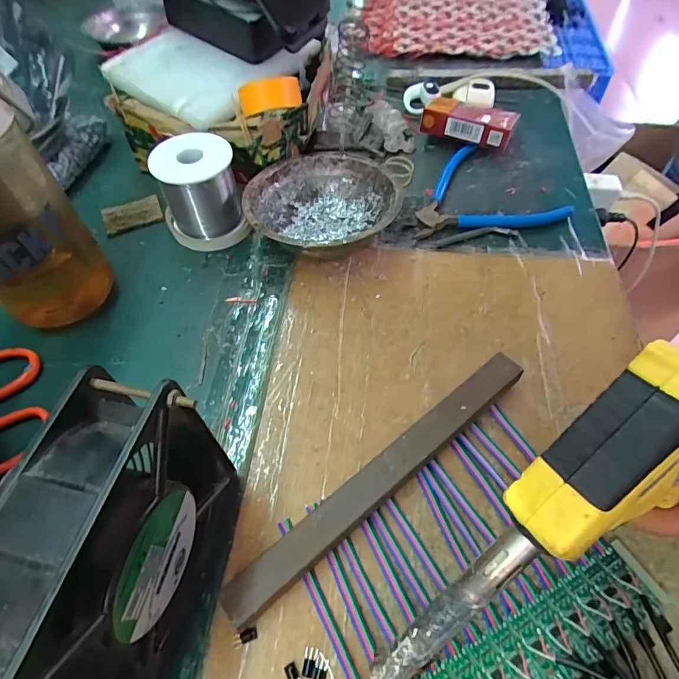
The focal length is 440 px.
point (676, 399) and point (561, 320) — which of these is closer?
point (676, 399)

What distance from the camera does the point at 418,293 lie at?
1.143ft

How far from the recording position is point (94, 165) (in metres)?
0.460

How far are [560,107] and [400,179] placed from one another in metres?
0.232

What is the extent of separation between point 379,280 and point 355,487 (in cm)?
17.3

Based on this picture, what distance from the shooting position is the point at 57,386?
1.015 feet

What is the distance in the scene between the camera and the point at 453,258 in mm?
370

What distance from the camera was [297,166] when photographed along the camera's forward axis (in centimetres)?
40.1

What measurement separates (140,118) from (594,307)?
421mm

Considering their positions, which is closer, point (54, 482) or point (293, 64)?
point (54, 482)

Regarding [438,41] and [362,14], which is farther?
[362,14]

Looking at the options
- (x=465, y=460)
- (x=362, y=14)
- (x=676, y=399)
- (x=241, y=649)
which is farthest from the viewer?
(x=362, y=14)

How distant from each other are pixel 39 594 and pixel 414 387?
0.223 metres

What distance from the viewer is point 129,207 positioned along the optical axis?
0.417m

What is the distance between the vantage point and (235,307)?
347 millimetres

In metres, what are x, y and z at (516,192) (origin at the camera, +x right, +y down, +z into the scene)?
(0.169, -0.140, 0.419)

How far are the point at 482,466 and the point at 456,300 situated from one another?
13.4 centimetres

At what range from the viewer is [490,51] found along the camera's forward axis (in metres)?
0.592

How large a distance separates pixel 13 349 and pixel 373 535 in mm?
286

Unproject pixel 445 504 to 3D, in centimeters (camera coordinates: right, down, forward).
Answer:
(6.1, 9.5, 25.3)

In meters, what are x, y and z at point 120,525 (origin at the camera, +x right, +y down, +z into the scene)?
(-0.083, 0.071, 0.167)

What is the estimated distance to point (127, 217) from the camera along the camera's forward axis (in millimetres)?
407

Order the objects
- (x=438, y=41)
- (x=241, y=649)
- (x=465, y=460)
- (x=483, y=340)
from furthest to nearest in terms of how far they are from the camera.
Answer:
1. (x=438, y=41)
2. (x=483, y=340)
3. (x=465, y=460)
4. (x=241, y=649)
